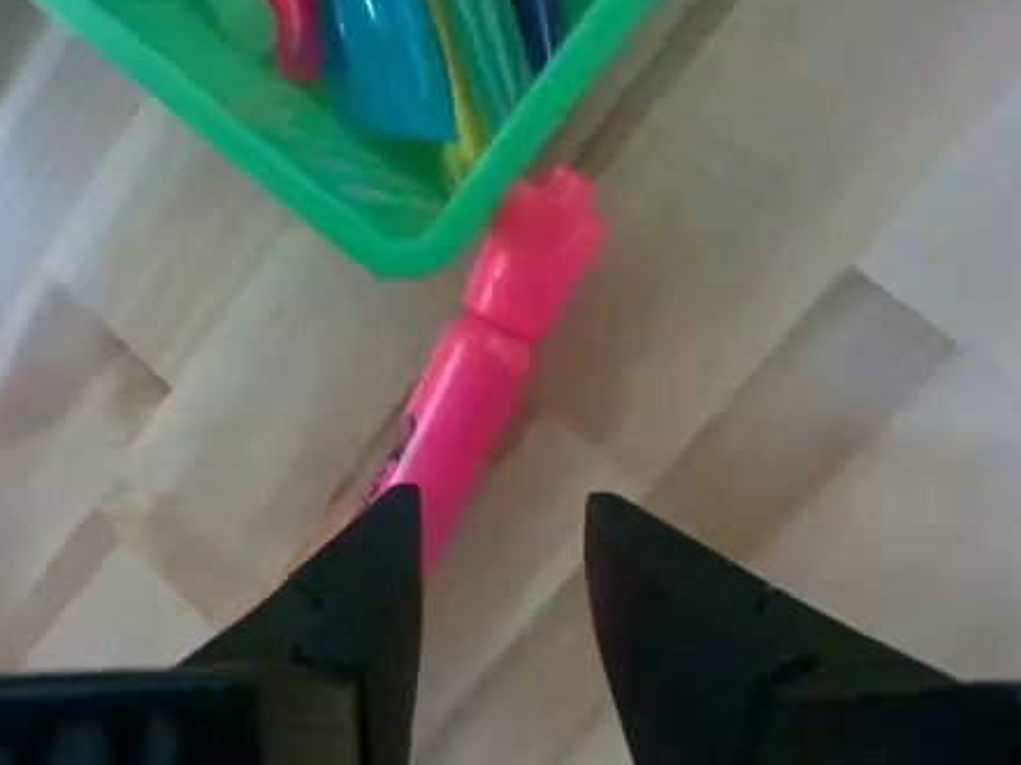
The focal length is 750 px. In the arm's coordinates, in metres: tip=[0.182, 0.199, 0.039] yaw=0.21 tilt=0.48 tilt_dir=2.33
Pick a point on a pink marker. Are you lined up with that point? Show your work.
Pink marker: at (490, 355)
Spot straight below the gripper: (539, 505)
Gap right in the image ≈ -0.005 m
Gap up in the image ≈ 0.026 m
Image right, in the arm's axes = (cos(yaw), sin(yaw)) = (cos(0.21), sin(0.21)) = (0.978, 0.208)
Image up, in the arm's axes = (-sin(yaw), cos(yaw)) = (-0.208, 0.978)
Move = gap right × image right + gap up × image up = -0.005 × (0.978, 0.208) + 0.026 × (-0.208, 0.978) = (-0.010, 0.024) m
New position = tip + move = (0.182, 0.199) + (-0.010, 0.024) = (0.172, 0.223) m
Length of the move = √((-0.010)² + 0.024²) = 0.026 m
Lined up (within 0.02 m)? 0.026 ≥ 0.02, so no
